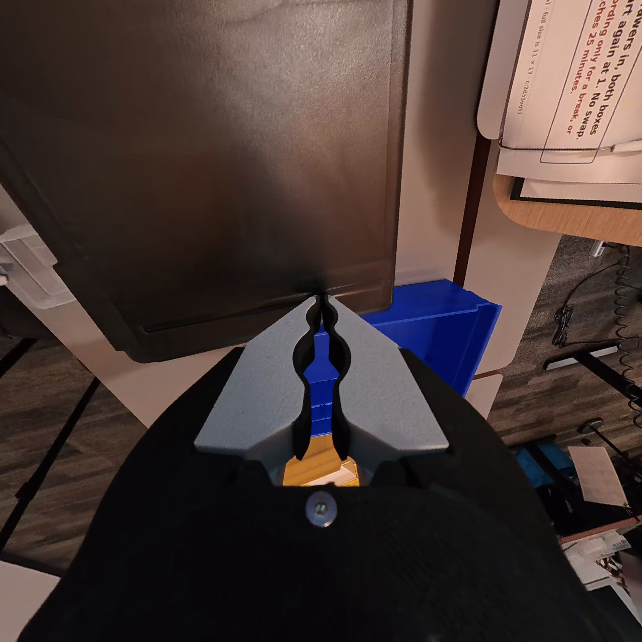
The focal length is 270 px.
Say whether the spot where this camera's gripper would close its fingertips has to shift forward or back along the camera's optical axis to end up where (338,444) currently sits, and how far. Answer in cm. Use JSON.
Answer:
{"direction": "back", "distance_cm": 7.5}

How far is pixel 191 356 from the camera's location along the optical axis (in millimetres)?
426

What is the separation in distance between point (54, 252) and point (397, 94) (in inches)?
6.18

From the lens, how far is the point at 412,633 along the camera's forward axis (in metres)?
0.04

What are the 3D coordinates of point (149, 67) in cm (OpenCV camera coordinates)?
(-5.6, -8.4, 8.9)

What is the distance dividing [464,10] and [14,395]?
6.491ft

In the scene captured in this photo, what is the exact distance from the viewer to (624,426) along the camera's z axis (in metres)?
2.92

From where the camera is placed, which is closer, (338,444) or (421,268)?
(338,444)

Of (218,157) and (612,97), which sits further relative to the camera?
(612,97)

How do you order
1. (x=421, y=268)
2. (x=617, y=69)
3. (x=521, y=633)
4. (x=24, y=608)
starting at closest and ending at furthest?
(x=521, y=633)
(x=617, y=69)
(x=421, y=268)
(x=24, y=608)

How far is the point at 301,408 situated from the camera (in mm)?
73

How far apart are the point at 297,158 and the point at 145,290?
0.09m

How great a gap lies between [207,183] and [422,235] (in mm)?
336

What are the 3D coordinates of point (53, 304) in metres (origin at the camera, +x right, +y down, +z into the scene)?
(-0.334, -0.021, 0.336)

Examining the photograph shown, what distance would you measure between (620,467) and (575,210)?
397.5 cm

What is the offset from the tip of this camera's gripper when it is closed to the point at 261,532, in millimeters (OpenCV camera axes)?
(-10, 51, -106)

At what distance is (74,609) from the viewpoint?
0.04 meters

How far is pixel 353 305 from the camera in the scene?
0.16 m

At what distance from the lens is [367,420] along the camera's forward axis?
70 mm

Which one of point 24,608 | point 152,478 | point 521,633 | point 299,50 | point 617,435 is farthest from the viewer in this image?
point 617,435

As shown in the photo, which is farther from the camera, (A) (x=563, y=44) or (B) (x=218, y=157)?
(A) (x=563, y=44)

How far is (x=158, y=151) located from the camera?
0.10m

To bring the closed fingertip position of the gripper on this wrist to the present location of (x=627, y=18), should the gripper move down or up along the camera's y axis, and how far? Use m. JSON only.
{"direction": "up", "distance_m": 0.170}

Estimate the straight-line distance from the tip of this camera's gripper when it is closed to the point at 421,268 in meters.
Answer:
0.31

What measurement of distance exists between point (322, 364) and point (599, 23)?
446 mm

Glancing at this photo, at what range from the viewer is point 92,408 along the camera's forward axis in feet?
4.57

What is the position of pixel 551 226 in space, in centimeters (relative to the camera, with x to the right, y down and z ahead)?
(21.5, -8.8, 25.1)
